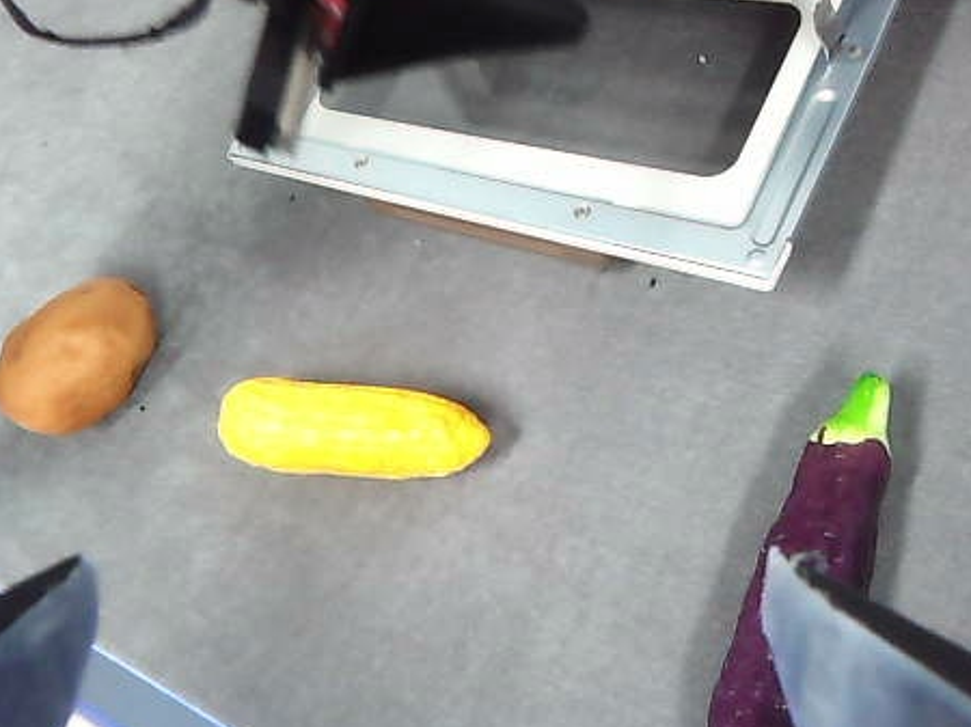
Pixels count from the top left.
### A pointer held at the dark purple eggplant should indicate the yellow corn cob. Which way in the image does it aim horizontally, right or left?
Left

### Which is nearer the left edge of the frame, the yellow corn cob or the dark purple eggplant?
The yellow corn cob

### If the photo is rotated 90 degrees clockwise, which ends up farther left: the yellow corn cob or the dark purple eggplant?
The dark purple eggplant

